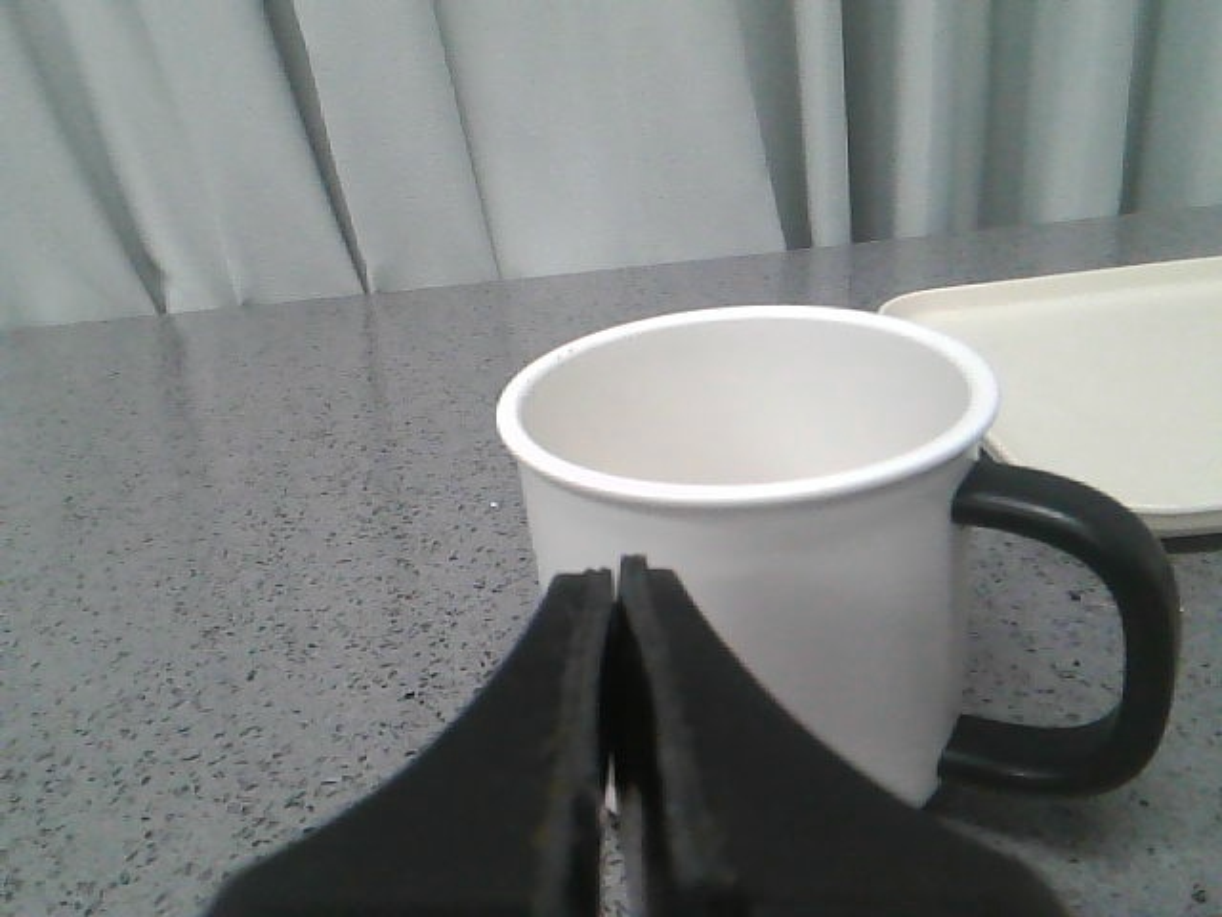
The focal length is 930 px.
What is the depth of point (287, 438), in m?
0.407
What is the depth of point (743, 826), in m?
0.063
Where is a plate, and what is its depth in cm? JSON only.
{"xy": [1089, 373], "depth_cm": 37.2}
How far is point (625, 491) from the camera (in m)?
0.146
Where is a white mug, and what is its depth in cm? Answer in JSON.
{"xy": [764, 554], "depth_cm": 14.5}
